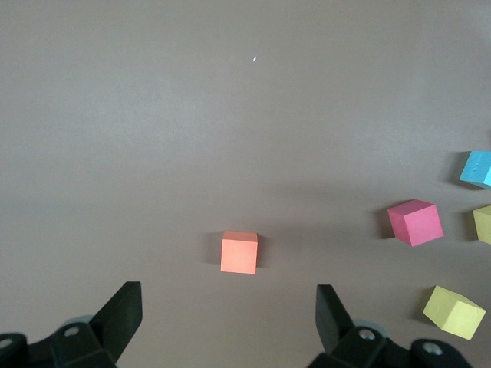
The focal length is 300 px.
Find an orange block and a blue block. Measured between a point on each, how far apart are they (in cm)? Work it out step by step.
Orange block: at (239, 245), depth ≈ 52.4 cm
Blue block: at (476, 172), depth ≈ 53.5 cm
Difference in the image plane ≈ 44.9 cm
Depth difference = 53.5 − 52.4 = 1.1 cm
Straight-line distance = √(difference in the image plane² + depth difference²) = √(44.9² + 1.1²) = 44.9 cm
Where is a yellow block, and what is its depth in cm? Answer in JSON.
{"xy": [450, 310], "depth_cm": 54.5}
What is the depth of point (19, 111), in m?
0.550
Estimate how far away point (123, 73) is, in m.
0.543
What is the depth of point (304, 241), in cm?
58.5
